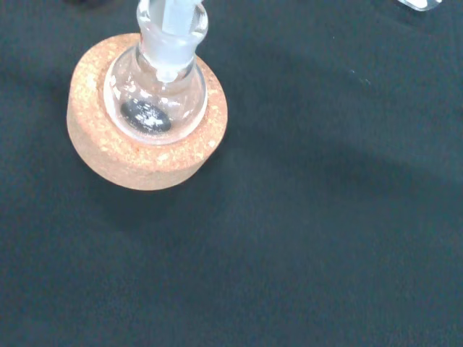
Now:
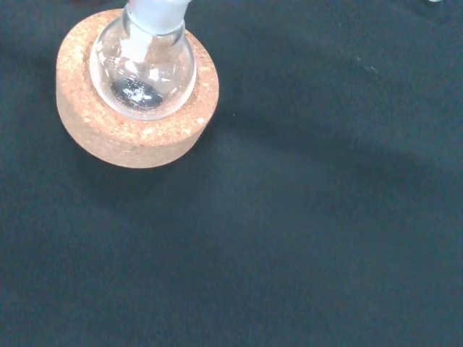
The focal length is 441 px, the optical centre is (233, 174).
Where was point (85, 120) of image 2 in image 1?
[102, 149]
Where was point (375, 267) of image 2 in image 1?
[377, 276]
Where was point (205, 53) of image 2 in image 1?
[212, 76]
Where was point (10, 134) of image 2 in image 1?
[24, 162]
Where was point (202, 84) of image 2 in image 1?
[211, 108]
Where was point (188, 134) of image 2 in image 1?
[201, 157]
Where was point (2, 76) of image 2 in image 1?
[12, 103]
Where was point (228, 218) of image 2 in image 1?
[238, 235]
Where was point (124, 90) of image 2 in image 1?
[136, 115]
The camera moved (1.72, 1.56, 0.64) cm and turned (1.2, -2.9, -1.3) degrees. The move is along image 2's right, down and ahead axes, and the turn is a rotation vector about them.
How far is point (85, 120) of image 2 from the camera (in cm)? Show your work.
Match in image 1: (102, 149)
Lens distortion: small
With the camera's turn undone = (102, 149) rotated by (-1.2, 2.9, 1.3) degrees = (127, 156)
Parallax in x = 127 - 85 = 42 px
Pixels from centre = 127 - 233 = -106 px
Depth = (focal length × move right - pixels from centre × move ahead) / parallax = (441 × 1.72 - (-106) × 0.64) / 42 = (758.52 - (-67.84)) / 42 = 826.36 / 42 = 19.7 cm
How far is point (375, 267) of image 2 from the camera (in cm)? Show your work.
Match in image 1: (377, 276)
Lens distortion: small
With the camera's turn undone = (377, 276) rotated by (-1.2, 2.9, 1.3) degrees = (400, 291)
Parallax in x = 400 - 375 = 25 px
Pixels from centre = 400 - 233 = 167 px
Depth = (focal length × move right - pixels from centre × move ahead) / parallax = (441 × 1.72 - 167 × 0.64) / 25 = (758.52 - 106.88) / 25 = 651.64 / 25 = 26.1 cm
